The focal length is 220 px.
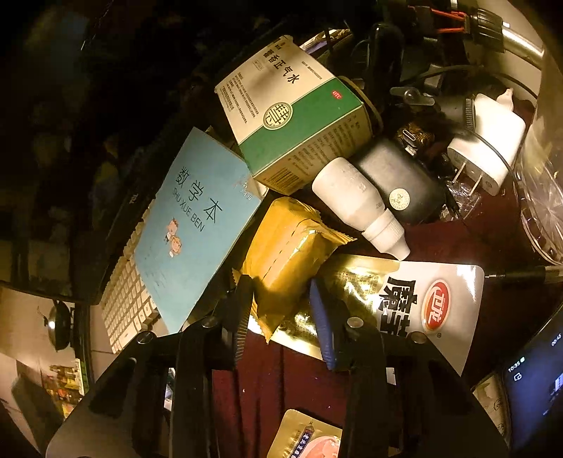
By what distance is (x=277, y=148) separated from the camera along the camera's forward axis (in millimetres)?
103

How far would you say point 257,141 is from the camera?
0.360ft

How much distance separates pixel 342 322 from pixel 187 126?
0.214m

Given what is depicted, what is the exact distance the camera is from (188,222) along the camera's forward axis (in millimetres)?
171

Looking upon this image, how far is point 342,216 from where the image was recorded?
10.5 centimetres

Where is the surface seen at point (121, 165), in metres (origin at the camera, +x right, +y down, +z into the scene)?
(-0.174, -0.072, 0.185)

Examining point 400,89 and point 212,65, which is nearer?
point 400,89

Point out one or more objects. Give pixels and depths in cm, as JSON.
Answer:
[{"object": "yellow foil-wrapped soft packet", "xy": [288, 246], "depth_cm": 10.9}, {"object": "gold-and-white snack pouch", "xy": [422, 303], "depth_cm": 8.6}, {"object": "blue notebook", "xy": [197, 226], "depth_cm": 16.6}, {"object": "green-and-white box", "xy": [291, 116], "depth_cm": 10.0}]

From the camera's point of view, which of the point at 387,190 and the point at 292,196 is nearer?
the point at 387,190

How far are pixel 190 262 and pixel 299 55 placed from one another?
6.83 inches

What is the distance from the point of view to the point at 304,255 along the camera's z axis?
10.5 cm

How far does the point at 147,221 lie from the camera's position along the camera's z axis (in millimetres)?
213

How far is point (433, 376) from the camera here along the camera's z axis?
0.148 ft

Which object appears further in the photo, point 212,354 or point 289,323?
point 289,323

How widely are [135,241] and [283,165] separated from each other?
0.244 meters

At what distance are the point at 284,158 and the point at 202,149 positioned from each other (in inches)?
4.12

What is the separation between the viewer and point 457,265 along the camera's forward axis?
78 mm

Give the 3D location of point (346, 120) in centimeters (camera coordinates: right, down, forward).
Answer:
(3.3, -5.2, 9.0)
